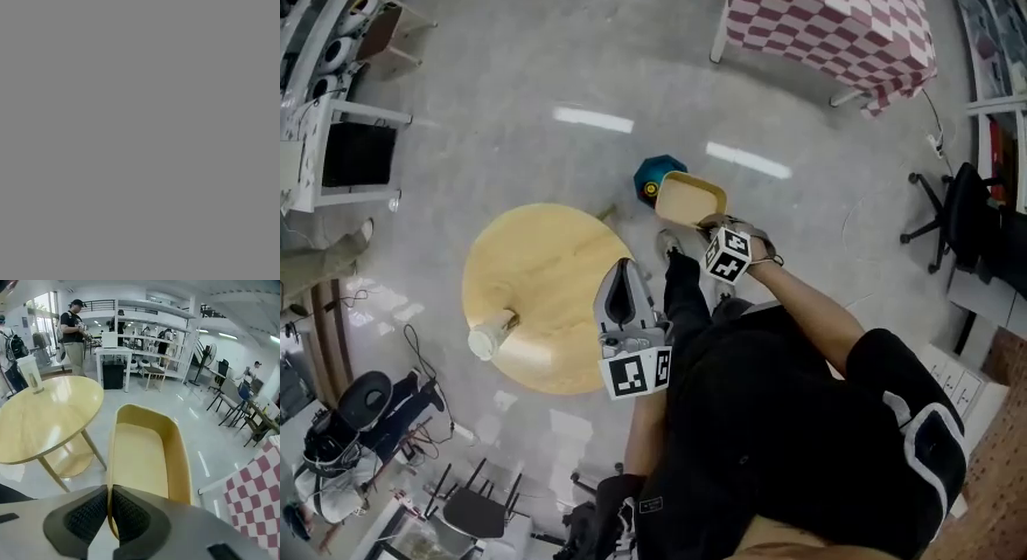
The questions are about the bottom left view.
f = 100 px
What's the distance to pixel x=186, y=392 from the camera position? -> 2.621 m
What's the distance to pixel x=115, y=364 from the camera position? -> 1.736 m
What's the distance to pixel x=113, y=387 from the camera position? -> 2.005 m
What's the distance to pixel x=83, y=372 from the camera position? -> 1.850 m
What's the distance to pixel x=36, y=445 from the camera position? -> 0.178 m
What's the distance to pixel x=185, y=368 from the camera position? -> 3.090 m
